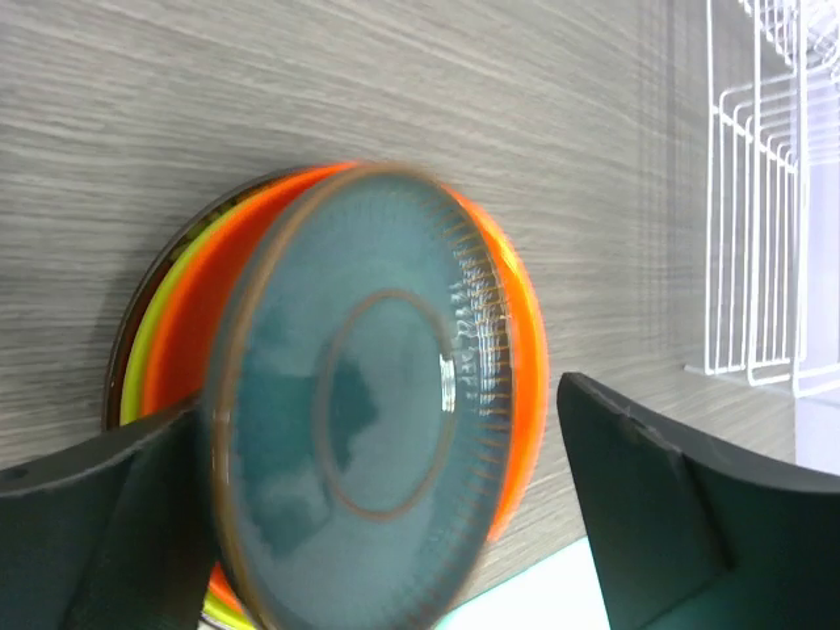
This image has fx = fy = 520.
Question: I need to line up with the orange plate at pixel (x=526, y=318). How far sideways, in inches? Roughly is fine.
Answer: right 2 inches

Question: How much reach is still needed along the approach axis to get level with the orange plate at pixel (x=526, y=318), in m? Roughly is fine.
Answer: 0.05 meters

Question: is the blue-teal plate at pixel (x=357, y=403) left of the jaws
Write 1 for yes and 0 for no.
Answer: 1

